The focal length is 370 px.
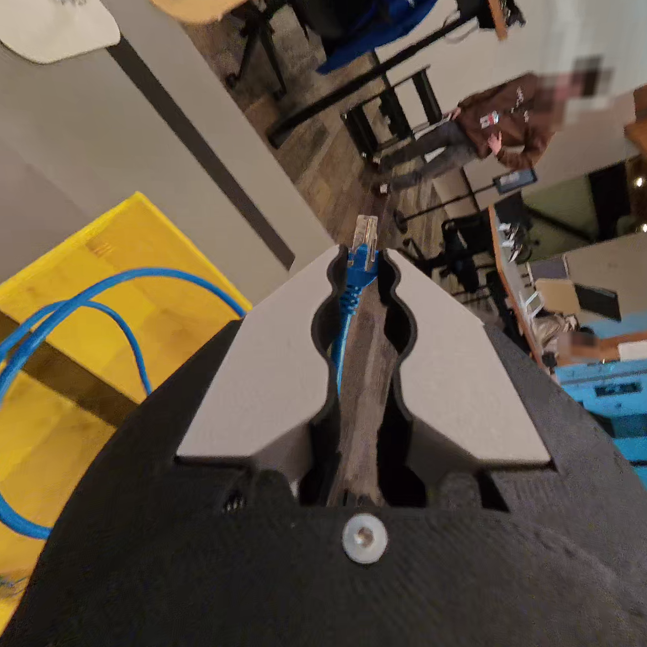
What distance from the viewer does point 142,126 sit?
49.8cm

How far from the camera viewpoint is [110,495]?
65mm

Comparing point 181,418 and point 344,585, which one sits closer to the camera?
point 344,585

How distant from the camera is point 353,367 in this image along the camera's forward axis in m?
2.110

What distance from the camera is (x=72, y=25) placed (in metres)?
0.442

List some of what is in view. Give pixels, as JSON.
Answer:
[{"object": "blue ethernet cord", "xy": [67, 303]}]

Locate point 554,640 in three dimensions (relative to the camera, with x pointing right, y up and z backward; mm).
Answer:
(26, -35, -43)

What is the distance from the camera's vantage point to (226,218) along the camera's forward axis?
0.586 meters

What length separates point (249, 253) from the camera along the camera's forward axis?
2.000ft

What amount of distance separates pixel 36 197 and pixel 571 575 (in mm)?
488

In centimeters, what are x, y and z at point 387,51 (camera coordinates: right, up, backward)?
(70.8, 297.5, -365.3)

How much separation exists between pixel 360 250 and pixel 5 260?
37.3 centimetres

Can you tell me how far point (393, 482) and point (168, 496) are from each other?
42.2 cm

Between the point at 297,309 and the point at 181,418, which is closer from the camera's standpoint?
the point at 181,418

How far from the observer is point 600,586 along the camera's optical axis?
46mm

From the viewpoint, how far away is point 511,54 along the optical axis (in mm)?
3425
